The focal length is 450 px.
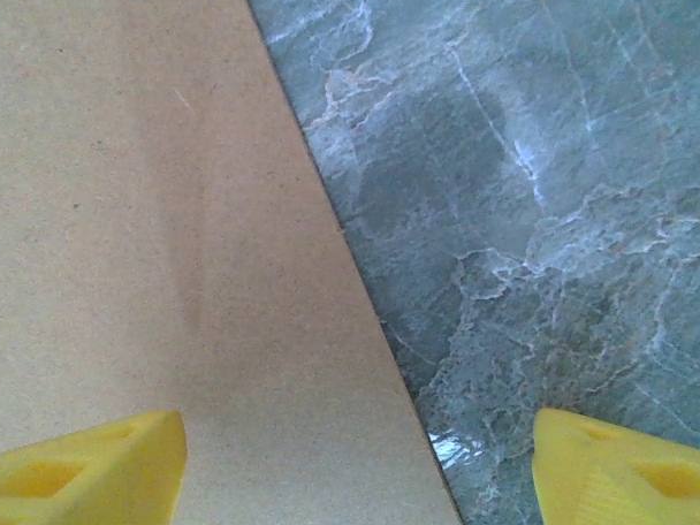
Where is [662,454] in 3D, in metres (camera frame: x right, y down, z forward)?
(0.050, 0.031, 0.071)

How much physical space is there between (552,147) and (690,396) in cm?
5.6

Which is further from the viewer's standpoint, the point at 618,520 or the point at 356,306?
the point at 356,306

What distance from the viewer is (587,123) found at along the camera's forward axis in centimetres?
7.8

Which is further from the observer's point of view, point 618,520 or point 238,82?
point 238,82

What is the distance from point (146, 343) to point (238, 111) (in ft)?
0.180

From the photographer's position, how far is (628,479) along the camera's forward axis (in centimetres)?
6.4

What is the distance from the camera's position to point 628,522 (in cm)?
6.1

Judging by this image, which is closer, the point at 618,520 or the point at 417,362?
the point at 618,520

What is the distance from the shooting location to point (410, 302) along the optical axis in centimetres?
8.9

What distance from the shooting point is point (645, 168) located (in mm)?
78

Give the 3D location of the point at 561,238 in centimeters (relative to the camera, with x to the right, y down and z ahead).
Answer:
(3.9, -0.4, 8.3)

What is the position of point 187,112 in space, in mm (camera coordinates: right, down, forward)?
(-32, -29, 87)

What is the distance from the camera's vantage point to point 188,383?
10.1cm

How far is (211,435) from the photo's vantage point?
0.340 ft

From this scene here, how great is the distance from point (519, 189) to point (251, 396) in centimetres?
7.0

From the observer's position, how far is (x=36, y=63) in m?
0.089

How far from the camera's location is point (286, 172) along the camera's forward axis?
87 millimetres

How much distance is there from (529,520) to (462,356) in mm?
41

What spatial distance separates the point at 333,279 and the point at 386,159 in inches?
1.01
